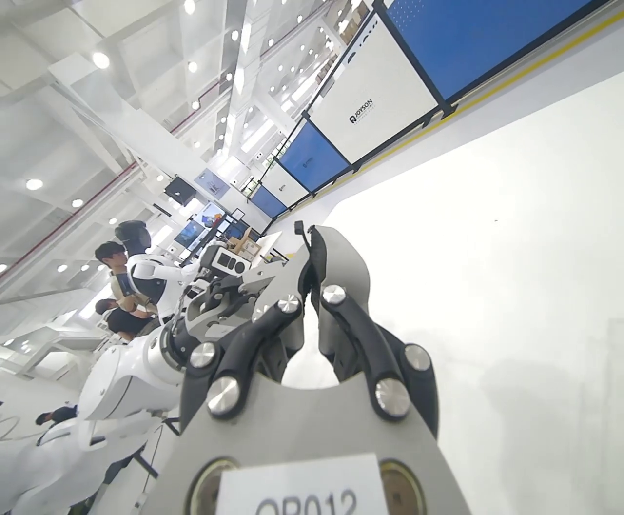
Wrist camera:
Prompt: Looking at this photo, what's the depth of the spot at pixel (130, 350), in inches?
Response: 9.9 in.

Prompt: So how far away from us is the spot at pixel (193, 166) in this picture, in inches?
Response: 161.7 in.

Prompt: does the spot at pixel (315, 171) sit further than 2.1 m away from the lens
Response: Yep.

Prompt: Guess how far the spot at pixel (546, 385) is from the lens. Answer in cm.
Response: 15.5 cm.

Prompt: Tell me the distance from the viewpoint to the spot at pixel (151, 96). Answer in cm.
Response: 433.6 cm.

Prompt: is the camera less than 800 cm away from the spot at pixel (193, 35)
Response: Yep.

